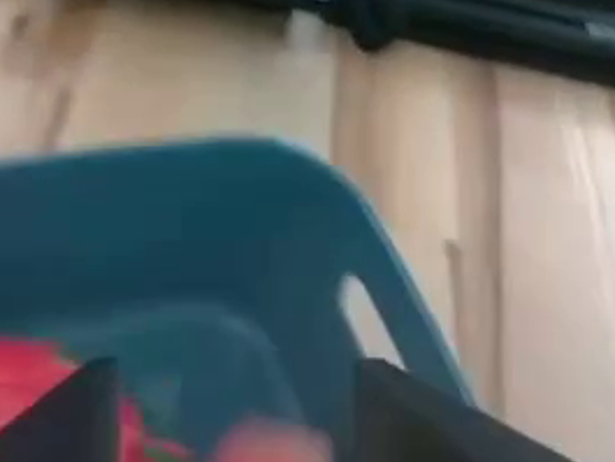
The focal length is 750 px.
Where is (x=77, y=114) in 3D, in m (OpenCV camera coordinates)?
(-0.079, -0.040, 0.253)

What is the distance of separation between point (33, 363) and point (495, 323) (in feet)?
0.490

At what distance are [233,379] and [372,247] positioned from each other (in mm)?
56

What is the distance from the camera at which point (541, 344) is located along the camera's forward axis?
0.808 ft

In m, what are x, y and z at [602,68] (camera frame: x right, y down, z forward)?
(0.119, -0.066, 0.337)

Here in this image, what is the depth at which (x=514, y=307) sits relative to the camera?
0.252 m

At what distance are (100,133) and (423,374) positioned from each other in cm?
14.3

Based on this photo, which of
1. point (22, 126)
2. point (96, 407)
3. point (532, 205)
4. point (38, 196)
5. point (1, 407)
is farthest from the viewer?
point (532, 205)

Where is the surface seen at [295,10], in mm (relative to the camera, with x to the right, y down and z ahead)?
(-6, -83, 291)

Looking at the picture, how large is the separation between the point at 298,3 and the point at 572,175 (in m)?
0.120

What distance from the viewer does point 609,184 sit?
11.90 inches

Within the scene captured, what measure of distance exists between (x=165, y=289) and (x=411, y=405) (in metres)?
0.125

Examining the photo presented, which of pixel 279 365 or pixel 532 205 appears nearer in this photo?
pixel 279 365

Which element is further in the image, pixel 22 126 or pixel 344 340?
pixel 22 126

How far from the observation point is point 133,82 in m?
0.270

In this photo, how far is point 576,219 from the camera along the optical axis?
0.938 feet

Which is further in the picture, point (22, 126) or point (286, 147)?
point (22, 126)

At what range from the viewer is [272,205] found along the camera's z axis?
0.190 meters

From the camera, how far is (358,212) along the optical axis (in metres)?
0.178

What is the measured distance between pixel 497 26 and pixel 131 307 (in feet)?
0.662

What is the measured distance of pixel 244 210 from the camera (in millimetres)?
192

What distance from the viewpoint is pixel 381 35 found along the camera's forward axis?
0.304m

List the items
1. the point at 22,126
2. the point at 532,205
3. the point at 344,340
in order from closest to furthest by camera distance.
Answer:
the point at 344,340 → the point at 22,126 → the point at 532,205
